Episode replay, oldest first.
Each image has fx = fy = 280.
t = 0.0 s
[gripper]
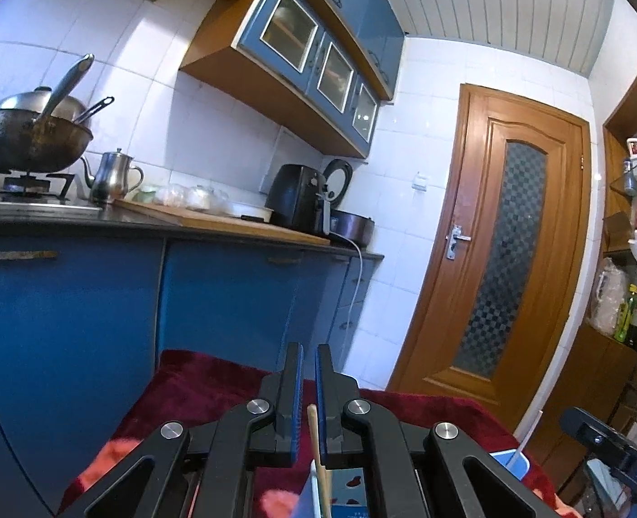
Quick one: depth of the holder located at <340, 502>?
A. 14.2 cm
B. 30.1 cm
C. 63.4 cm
A

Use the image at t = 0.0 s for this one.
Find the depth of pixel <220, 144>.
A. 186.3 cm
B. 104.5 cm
B

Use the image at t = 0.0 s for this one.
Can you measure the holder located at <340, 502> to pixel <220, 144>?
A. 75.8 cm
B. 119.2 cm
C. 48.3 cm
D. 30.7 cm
B

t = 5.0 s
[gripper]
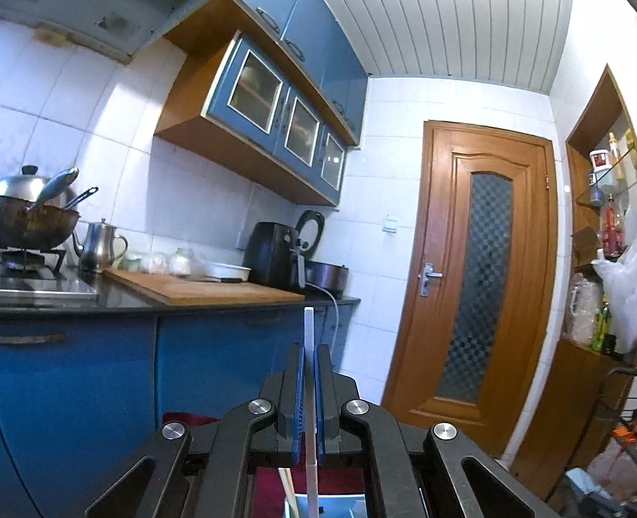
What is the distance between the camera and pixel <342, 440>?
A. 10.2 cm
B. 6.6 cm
B

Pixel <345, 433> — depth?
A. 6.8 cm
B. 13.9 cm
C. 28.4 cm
A

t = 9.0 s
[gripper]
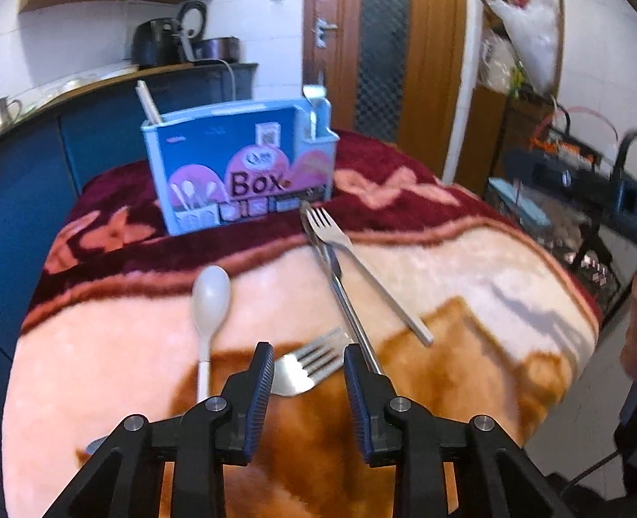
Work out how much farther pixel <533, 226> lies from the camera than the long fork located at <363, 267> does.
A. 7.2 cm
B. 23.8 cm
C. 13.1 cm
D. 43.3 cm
B

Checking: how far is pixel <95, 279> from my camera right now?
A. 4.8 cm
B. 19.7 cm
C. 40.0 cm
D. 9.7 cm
B

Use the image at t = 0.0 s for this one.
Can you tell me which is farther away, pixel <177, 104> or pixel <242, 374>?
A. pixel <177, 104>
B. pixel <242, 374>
A

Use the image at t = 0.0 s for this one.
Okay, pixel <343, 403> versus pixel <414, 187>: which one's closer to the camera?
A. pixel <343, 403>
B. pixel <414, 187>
A

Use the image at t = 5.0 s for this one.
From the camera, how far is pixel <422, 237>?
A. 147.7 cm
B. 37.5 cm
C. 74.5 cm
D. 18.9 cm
A

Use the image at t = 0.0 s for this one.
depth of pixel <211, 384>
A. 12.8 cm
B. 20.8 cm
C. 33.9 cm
C

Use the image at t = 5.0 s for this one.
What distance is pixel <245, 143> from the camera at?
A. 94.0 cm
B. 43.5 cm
A

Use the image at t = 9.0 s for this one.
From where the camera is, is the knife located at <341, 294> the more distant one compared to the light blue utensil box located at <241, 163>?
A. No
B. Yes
A

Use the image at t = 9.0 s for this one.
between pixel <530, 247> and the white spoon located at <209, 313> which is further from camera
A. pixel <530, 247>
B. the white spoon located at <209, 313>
A

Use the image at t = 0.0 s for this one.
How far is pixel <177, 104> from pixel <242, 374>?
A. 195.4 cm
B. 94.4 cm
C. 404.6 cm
B

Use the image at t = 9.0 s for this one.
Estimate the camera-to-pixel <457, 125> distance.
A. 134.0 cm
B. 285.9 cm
A

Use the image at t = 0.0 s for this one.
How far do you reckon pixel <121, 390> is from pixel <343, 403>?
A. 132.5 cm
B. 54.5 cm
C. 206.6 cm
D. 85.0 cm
B

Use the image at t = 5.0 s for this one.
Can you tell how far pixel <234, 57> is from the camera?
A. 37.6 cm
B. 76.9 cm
B

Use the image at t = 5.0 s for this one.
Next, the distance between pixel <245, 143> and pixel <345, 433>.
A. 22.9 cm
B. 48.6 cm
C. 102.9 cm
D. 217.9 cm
C

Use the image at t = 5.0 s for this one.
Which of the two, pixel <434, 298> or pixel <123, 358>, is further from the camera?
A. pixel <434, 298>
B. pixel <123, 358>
A

